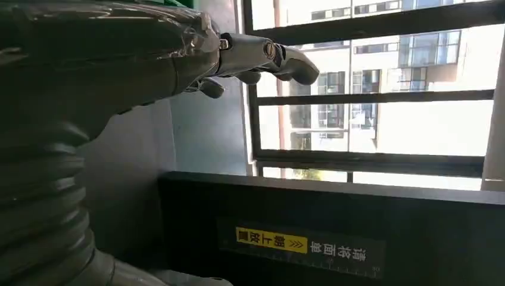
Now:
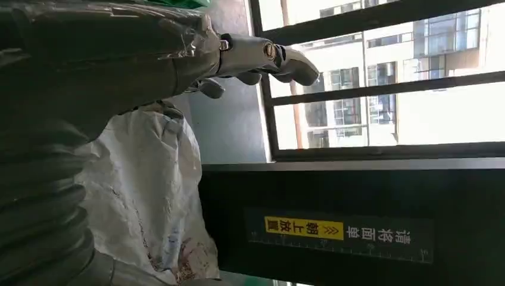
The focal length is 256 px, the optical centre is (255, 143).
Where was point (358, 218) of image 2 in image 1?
[321, 235]
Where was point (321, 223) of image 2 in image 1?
[288, 237]
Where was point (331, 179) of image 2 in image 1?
[299, 197]
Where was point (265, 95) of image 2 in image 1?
[251, 94]
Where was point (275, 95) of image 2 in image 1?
[261, 95]
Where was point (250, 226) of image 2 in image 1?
[222, 235]
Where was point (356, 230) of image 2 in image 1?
[318, 246]
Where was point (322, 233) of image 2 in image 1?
[288, 246]
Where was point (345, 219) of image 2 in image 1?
[310, 235]
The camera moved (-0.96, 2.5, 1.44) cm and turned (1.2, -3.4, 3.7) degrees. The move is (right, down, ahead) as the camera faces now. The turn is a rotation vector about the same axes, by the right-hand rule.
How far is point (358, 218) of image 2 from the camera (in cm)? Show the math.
Same point in image 1: (321, 235)
Lens distortion: small
Corrected for the turn = (321, 235) rotated by (-1.2, 3.4, -3.7) degrees = (344, 238)
Disparity in y = 238 - 218 = 20 px
Pixels from centre = 238 - 143 = 95 px
Depth = (focal length * move down - pixels from centre * move ahead) / disparity = (256 * 2.5 - 95 * 1.44) / 20 = (640 - 136.8) / 20 = 503.2 / 20 = 25.2 cm
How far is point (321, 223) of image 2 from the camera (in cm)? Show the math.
Same point in image 1: (288, 237)
Lens distortion: small
Corrected for the turn = (288, 237) rotated by (-1.2, 3.4, -3.7) degrees = (310, 241)
Disparity in y = 241 - 223 = 18 px
Pixels from centre = 241 - 143 = 98 px
Depth = (focal length * move down - pixels from centre * move ahead) / disparity = (256 * 2.5 - 98 * 1.44) / 18 = (640 - 141.12) / 18 = 498.88 / 18 = 27.7 cm
